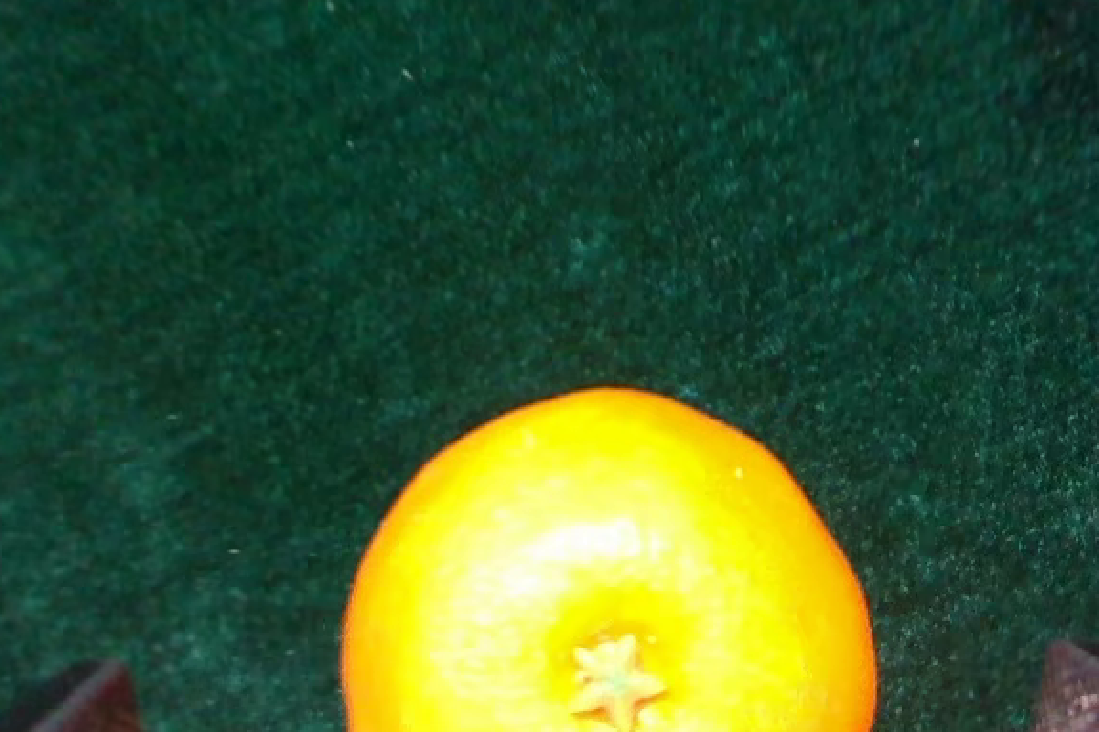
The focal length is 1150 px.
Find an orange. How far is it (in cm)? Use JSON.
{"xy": [610, 658], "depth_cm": 14.3}
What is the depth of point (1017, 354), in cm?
19.7
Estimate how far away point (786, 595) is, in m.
0.15
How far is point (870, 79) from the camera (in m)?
0.20
